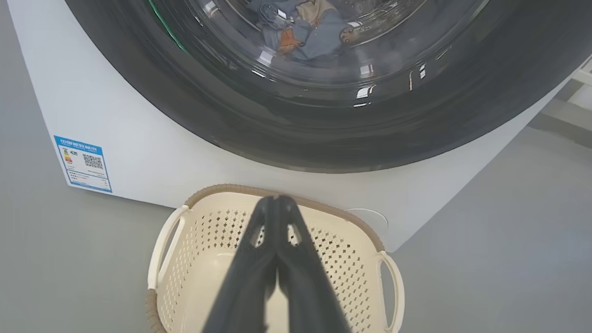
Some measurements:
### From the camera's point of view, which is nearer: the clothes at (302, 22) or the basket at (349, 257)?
The clothes.

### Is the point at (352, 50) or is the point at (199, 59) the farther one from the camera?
The point at (352, 50).

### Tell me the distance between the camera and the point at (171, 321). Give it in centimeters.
38.3 cm.

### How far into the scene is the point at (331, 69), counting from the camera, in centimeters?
34.4 cm.

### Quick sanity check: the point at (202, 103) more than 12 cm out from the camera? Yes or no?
Yes.

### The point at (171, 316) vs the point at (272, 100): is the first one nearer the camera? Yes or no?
No.

